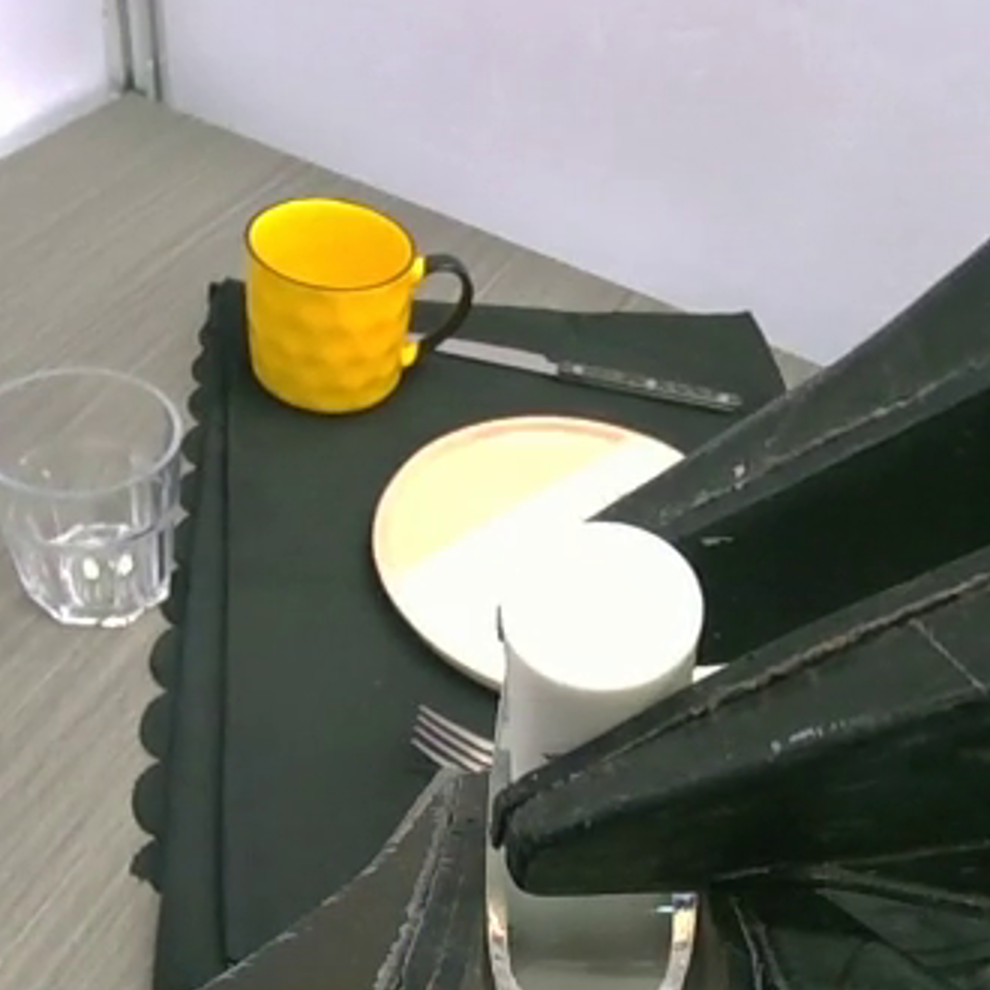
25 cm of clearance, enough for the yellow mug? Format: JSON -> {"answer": true}
